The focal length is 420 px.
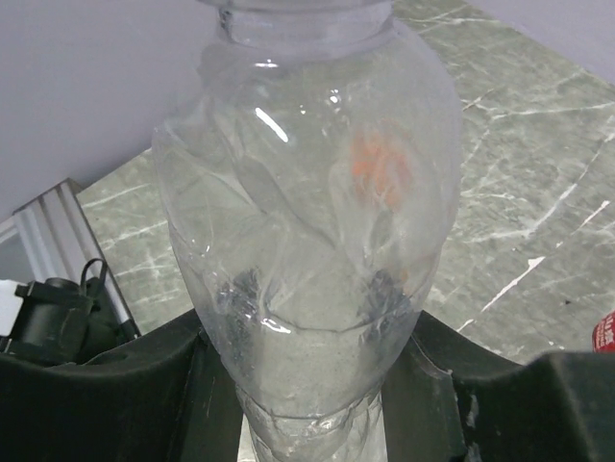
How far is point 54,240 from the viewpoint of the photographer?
0.621 m

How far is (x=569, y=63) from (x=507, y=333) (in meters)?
0.424

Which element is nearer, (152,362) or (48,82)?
(152,362)

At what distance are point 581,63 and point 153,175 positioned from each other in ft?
2.155

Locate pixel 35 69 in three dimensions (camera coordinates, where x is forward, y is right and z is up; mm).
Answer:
(538, -341, 202)

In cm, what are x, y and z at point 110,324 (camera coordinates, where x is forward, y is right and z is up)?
(51.3, -23.5, -11.2)

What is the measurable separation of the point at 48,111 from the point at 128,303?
0.284 metres

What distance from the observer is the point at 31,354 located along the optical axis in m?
0.385

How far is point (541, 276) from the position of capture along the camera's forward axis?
45.3 cm

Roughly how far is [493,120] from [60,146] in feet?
2.049

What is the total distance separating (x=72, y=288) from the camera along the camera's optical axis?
434mm

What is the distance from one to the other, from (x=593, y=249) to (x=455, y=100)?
274 millimetres

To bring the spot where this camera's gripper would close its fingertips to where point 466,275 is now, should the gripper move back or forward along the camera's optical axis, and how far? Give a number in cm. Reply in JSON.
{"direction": "forward", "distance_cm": 32.2}

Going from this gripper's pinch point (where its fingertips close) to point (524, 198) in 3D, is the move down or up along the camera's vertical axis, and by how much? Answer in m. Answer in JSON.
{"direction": "up", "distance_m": 0.058}

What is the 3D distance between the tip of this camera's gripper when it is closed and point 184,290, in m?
0.427

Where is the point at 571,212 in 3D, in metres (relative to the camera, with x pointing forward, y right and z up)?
(0.481, 0.317, 0.023)

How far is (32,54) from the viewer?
20.65 inches

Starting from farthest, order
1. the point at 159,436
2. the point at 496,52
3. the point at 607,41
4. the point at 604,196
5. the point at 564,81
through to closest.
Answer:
the point at 496,52 → the point at 564,81 → the point at 607,41 → the point at 604,196 → the point at 159,436

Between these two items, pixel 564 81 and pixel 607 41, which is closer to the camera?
pixel 607 41

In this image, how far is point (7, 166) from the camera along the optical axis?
1.990 ft

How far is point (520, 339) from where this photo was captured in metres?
0.428

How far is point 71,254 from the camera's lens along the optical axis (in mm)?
601

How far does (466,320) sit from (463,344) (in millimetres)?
400

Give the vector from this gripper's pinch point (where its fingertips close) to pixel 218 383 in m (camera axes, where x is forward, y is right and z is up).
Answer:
(-0.051, -0.024, -0.017)

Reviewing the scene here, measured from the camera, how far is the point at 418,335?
0.087 m

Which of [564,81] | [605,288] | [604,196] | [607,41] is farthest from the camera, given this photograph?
[564,81]

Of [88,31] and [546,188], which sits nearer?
[546,188]
